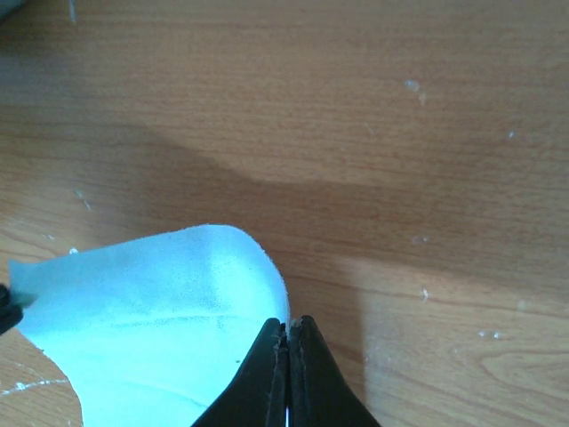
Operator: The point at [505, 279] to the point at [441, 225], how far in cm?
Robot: Around 2.6 centimetres
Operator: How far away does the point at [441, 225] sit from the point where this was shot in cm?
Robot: Around 10.9 centimetres
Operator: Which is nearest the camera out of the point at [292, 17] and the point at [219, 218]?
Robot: The point at [292, 17]
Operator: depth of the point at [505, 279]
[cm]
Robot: Around 10.7 centimetres
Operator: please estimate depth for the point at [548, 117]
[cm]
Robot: Around 9.6 centimetres
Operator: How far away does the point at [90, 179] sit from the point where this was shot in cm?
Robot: Around 14.4 centimetres
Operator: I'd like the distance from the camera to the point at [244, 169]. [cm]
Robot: Around 12.4 centimetres
